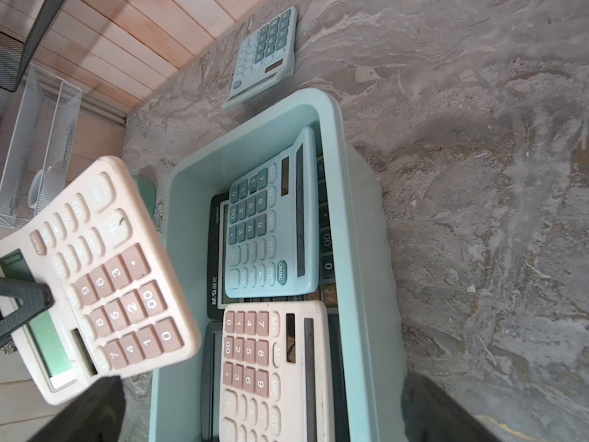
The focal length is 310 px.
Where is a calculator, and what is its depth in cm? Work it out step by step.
Position in the image: (117, 326)
Endpoints: (50, 203), (124, 377)
Size in pixels = sqrt((124 - 50)**2 + (377 - 203)**2) = 189 px
Real size ~ 12.0 cm
Depth = focal length * real size / size in pixels = 310 * 12.0 / 189 = 19.7 cm
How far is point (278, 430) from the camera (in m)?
0.232
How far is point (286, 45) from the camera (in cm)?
45.0
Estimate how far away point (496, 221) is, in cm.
26.2
